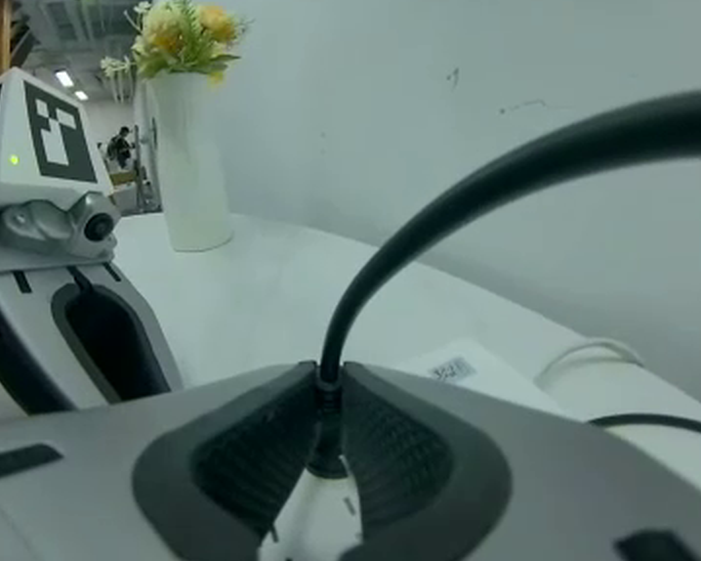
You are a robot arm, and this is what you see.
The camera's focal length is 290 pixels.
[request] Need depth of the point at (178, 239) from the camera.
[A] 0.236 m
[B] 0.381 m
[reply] B
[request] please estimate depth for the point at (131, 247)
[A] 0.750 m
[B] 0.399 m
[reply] B
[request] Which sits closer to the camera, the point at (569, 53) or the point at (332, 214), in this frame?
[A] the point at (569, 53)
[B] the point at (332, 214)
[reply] A
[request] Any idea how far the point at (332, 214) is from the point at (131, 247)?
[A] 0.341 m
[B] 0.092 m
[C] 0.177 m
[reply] A
